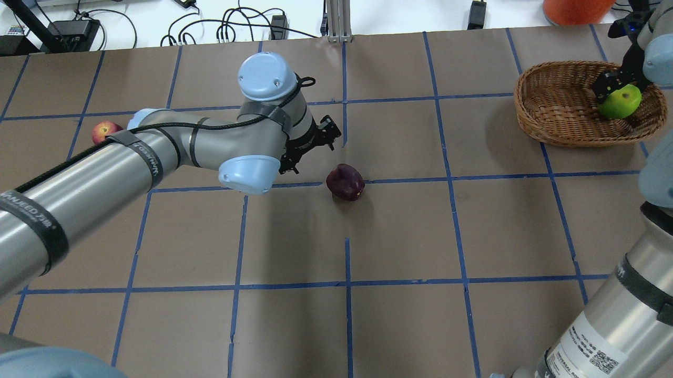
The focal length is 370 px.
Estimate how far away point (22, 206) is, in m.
0.33
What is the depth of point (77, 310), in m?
0.80
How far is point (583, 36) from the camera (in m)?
1.03
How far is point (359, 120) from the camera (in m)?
0.95
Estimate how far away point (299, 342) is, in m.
0.74
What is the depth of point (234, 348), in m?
0.74
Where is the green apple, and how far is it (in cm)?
(621, 103), 82.5 cm
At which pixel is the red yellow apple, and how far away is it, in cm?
(102, 128), 90.7 cm
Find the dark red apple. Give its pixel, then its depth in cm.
(345, 183), 81.1 cm
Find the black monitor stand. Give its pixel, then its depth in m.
(68, 35), 1.227 m
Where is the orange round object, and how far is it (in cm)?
(566, 12), 109.6 cm
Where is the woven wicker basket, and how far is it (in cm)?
(556, 103), 92.2 cm
